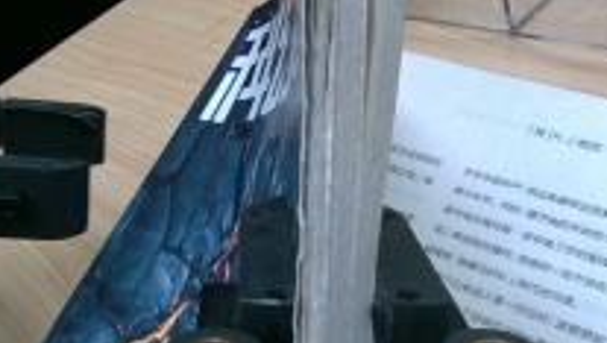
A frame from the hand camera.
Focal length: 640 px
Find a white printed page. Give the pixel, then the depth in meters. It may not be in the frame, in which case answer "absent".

column 593, row 221, 0.181 meters

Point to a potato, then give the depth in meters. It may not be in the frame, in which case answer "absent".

absent

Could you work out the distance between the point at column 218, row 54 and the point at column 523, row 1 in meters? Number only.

0.187

